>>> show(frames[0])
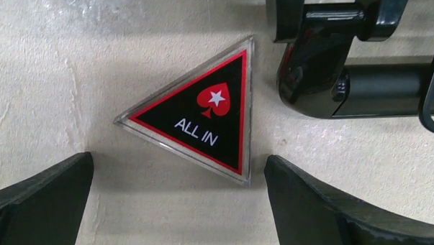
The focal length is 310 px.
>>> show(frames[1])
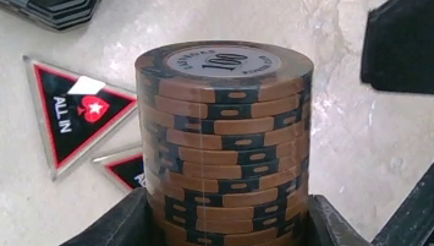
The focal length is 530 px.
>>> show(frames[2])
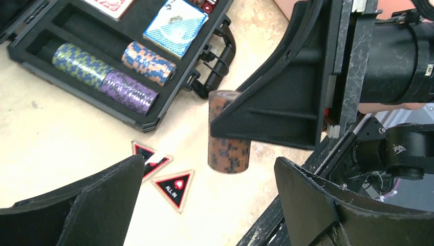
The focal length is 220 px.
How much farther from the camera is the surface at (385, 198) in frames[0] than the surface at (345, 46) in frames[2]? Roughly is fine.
3 centimetres

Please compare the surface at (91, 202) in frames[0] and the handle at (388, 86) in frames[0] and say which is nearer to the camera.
The handle at (388, 86) in frames[0]

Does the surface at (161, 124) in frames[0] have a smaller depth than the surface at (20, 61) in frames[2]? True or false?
True

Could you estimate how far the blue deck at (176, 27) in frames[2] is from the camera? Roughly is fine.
34 centimetres

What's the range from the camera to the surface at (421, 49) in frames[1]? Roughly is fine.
8 centimetres

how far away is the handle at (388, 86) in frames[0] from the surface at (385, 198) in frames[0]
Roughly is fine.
7 centimetres

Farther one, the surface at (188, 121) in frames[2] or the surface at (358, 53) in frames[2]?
The surface at (188, 121) in frames[2]

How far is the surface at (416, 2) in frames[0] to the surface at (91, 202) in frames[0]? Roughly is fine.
18 centimetres

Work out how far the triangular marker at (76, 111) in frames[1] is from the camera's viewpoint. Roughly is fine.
30 centimetres

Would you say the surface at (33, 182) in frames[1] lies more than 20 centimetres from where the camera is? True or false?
True

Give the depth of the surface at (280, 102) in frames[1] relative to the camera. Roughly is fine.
11 centimetres

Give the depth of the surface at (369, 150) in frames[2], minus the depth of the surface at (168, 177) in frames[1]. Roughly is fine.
31 centimetres

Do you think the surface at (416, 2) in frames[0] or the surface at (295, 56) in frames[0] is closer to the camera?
The surface at (295, 56) in frames[0]

